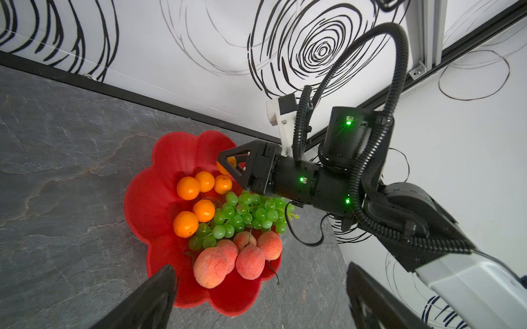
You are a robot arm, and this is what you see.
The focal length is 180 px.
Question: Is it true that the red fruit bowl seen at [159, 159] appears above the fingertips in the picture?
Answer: yes

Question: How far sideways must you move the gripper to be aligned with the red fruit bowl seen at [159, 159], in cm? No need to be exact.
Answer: 13 centimeters left

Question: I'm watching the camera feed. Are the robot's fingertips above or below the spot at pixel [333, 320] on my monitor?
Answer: above

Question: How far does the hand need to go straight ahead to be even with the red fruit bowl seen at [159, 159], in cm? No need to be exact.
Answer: roughly 16 centimeters

